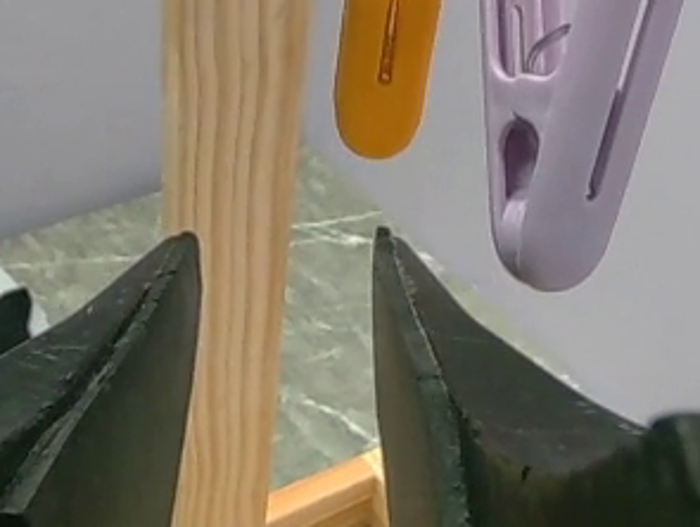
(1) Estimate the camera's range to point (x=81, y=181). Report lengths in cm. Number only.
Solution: 76.1
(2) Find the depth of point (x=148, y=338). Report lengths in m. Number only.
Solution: 0.109
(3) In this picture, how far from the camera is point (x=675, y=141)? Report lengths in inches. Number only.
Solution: 21.5
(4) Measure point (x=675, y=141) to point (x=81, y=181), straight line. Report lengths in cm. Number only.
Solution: 46.4
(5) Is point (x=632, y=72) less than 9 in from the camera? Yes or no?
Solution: yes
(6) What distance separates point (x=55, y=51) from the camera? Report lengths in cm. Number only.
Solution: 67.7
